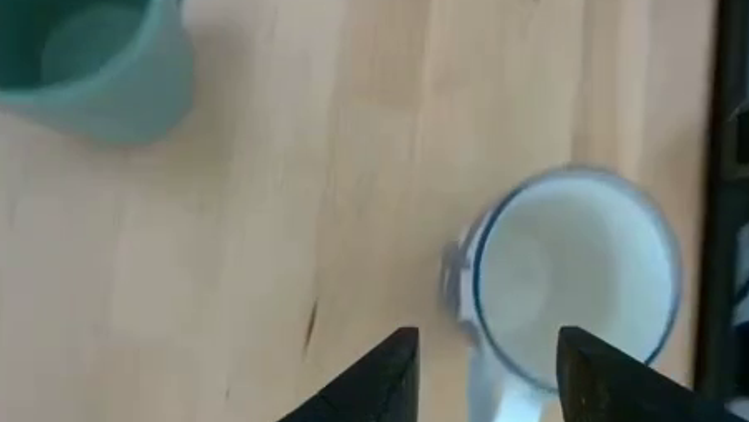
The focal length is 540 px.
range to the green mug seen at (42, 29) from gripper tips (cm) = 27.1
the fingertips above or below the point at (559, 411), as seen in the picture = above
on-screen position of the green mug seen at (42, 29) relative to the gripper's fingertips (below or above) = above
